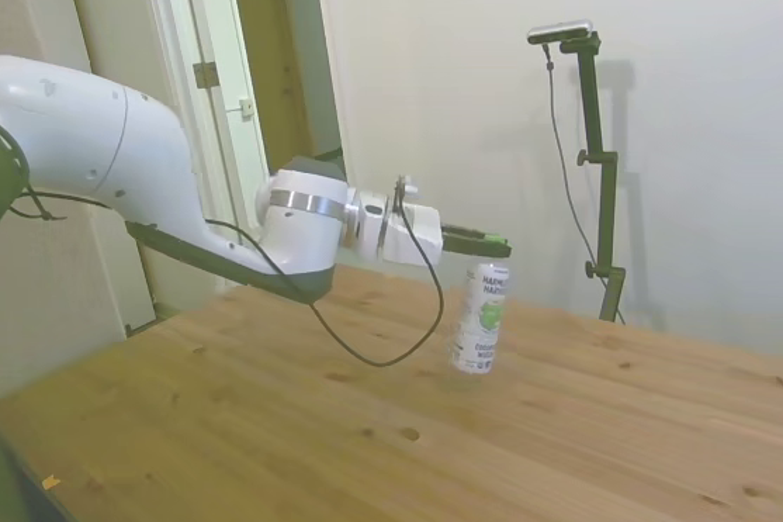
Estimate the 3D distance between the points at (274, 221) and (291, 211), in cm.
2.6
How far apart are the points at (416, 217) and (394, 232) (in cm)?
10.3
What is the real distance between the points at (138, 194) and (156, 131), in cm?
6.1
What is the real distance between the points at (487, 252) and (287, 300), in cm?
28.0
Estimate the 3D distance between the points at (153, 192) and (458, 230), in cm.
42.7
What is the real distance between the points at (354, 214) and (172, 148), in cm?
28.4
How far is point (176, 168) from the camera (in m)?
0.530
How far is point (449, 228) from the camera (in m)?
0.794
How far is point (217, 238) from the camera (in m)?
0.585
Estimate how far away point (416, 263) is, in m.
0.692
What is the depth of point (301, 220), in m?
0.655
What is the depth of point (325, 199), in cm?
66.5
